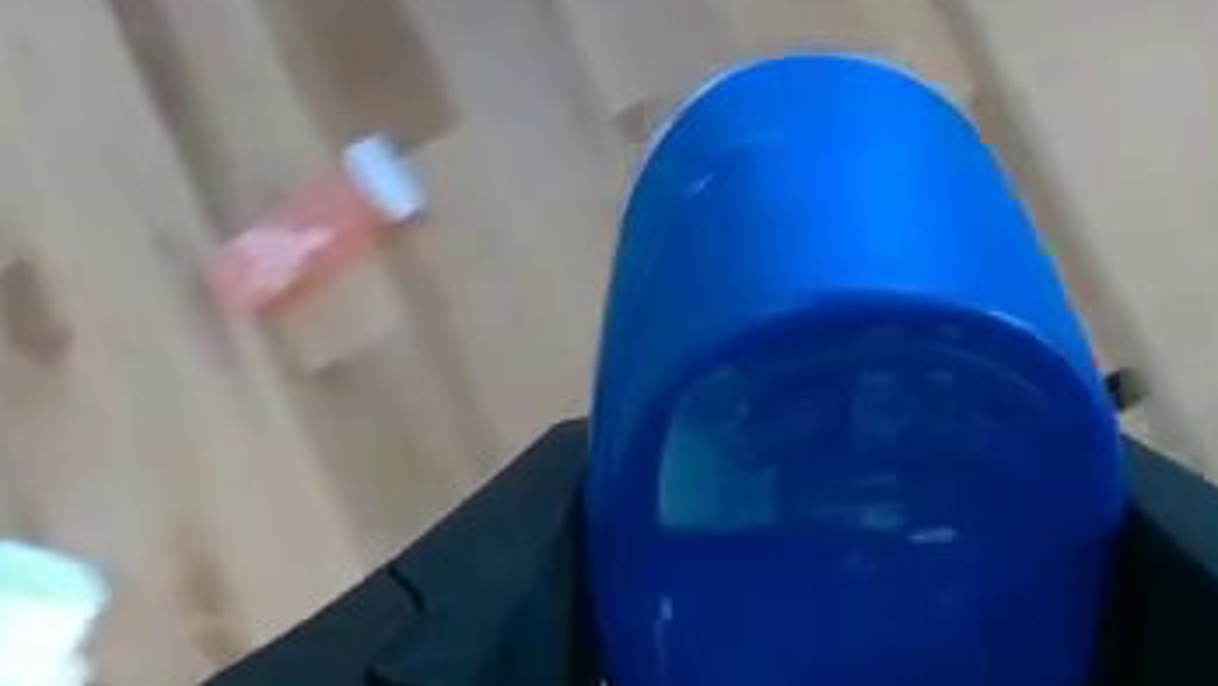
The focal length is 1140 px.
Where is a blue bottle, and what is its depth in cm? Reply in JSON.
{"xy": [859, 491], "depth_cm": 7.9}
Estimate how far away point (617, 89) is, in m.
0.36
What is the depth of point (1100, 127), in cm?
21.0
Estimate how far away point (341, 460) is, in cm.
35.4
